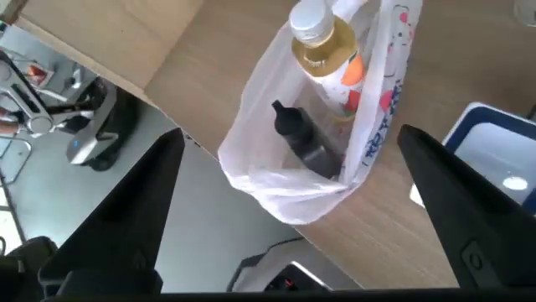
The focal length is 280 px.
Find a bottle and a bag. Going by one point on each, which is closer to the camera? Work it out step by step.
Bottle: pixel (324, 42), depth ≈ 26.8 cm
Bag: pixel (298, 195), depth ≈ 31.3 cm
Compare the depths: 26.8 < 31.3
Closer to the camera: bottle
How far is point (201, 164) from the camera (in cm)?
144.3
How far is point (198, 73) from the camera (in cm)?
56.0
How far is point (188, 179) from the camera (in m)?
1.448
